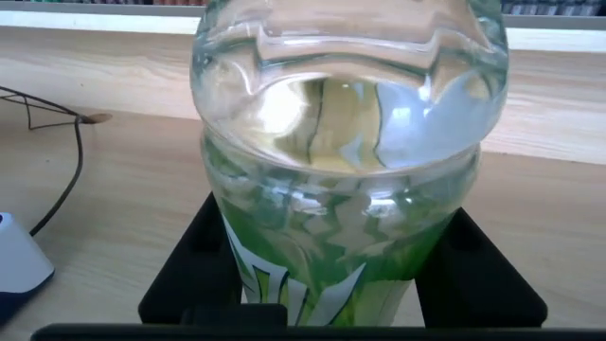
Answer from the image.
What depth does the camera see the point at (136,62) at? Somewhere near 0.465 m.
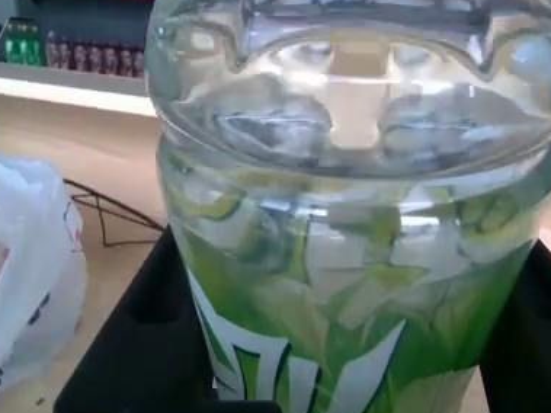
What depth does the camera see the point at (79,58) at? Somewhere near 2.099 m.
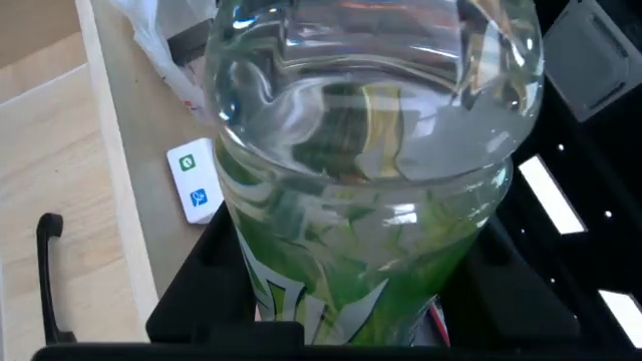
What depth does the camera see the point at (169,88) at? Somewhere near 0.450 m.
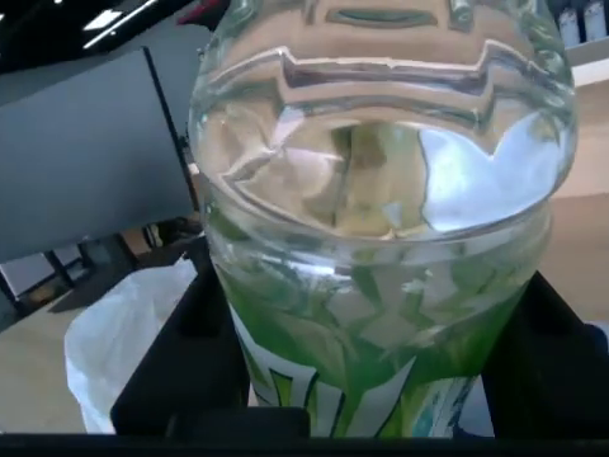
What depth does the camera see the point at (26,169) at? Somewhere near 0.885 m.
